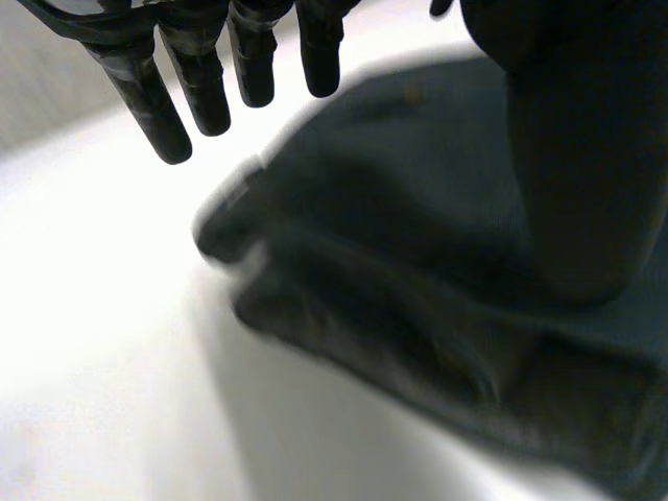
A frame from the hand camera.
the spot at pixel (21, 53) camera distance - 564 millimetres
